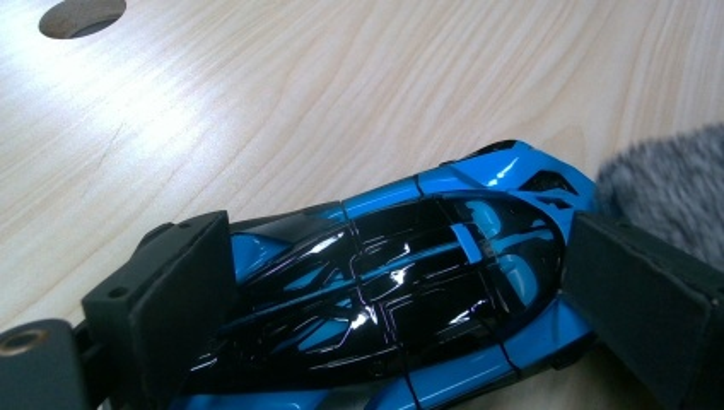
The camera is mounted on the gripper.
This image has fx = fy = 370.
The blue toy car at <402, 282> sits 3.5 inches from the camera.
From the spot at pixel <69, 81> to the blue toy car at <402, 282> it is 8.2 inches.
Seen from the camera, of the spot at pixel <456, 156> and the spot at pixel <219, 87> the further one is the spot at pixel <219, 87>.
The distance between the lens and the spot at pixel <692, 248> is 4.1 inches.
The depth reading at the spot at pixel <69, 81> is 7.5 inches.
